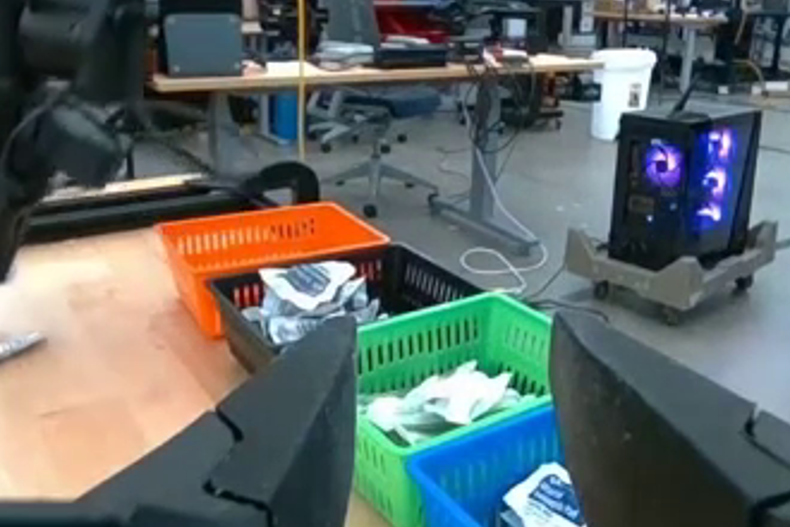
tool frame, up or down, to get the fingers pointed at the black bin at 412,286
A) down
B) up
A
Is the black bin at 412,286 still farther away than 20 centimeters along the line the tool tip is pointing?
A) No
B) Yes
B
